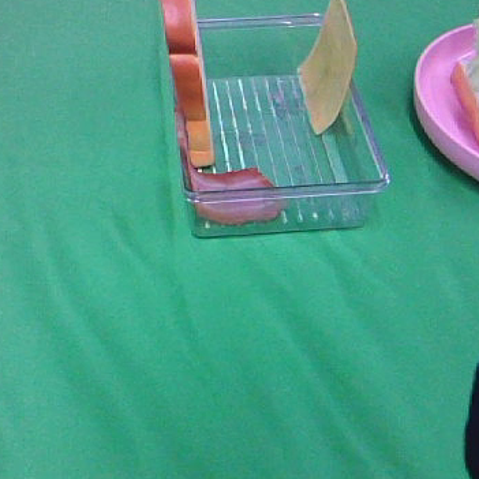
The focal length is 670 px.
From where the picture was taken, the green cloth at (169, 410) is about 0.380 meters away.
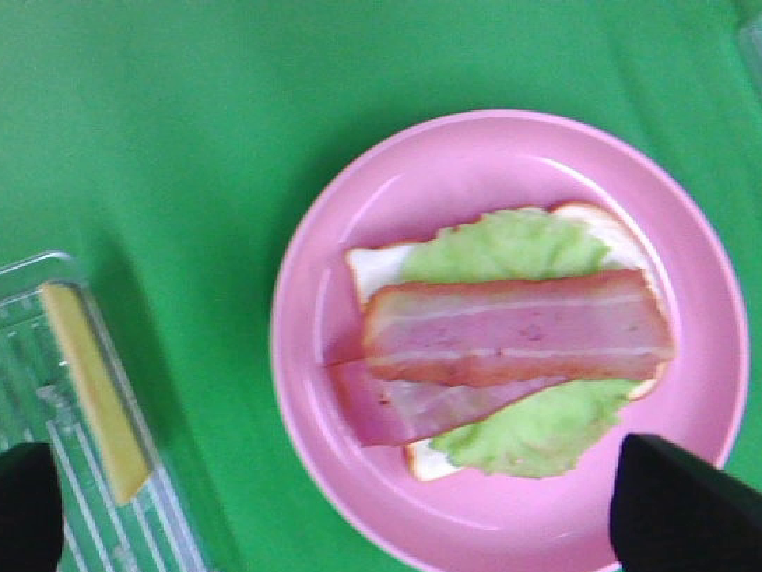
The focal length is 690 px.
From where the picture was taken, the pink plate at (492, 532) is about 0.315 meters away.
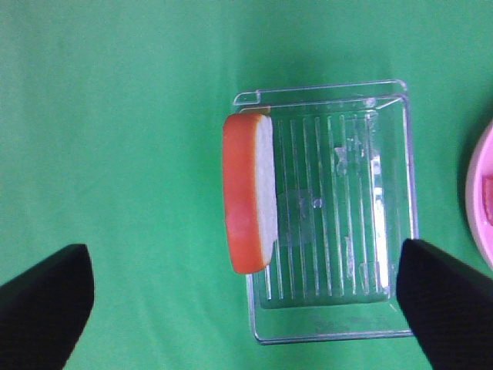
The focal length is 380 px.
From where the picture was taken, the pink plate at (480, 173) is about 0.311 meters away.
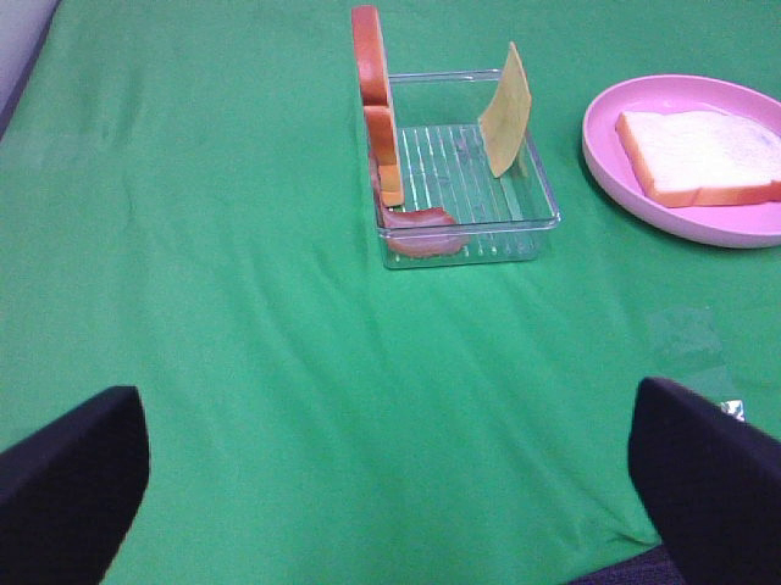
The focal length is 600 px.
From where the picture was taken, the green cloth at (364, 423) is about 0.380 meters away.
